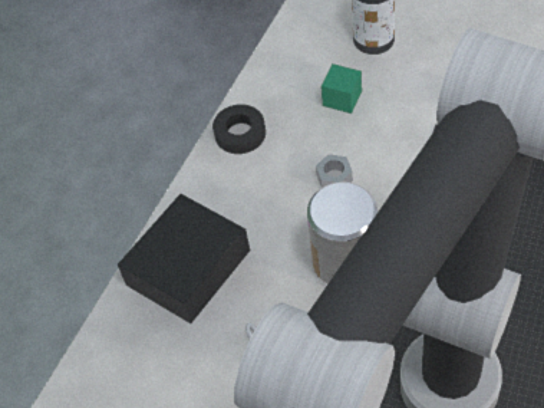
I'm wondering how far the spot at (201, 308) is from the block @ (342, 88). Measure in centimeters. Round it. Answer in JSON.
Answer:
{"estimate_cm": 32}
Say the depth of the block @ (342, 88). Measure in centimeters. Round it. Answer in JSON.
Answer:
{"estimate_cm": 123}
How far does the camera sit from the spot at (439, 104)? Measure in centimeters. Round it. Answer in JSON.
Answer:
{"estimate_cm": 73}
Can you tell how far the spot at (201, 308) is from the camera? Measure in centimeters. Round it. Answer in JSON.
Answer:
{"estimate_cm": 111}
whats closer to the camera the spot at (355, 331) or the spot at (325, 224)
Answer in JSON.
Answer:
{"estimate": "spot at (355, 331)"}
